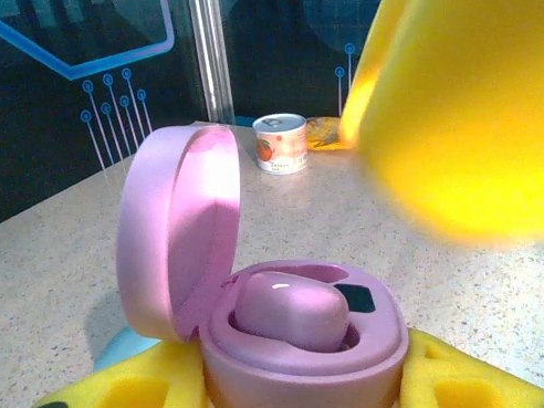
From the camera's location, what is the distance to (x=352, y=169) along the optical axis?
1.946 ft

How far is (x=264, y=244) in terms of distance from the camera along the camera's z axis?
46.0 centimetres

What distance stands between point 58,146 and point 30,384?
1.225ft

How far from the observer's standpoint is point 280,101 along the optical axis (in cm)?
81.1

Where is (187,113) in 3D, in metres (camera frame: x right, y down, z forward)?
(-0.158, -0.171, 0.821)

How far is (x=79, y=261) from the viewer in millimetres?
468

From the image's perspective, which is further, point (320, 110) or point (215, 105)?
point (215, 105)

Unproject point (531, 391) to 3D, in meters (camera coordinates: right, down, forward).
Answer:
(0.043, 0.031, 0.068)

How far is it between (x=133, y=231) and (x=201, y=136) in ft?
0.095

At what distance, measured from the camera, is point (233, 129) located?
784 mm

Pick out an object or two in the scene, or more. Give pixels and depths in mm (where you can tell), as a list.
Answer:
- light purple charging case (307, 375): 65 mm
- lid (170, 226)

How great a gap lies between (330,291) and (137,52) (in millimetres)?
713

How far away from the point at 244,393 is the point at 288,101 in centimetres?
76.8

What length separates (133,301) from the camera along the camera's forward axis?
6.6 centimetres

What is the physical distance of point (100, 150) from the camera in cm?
67.3

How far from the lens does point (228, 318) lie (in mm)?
79

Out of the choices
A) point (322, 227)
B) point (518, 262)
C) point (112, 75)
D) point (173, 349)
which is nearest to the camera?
point (173, 349)

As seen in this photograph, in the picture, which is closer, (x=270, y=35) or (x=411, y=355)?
(x=411, y=355)
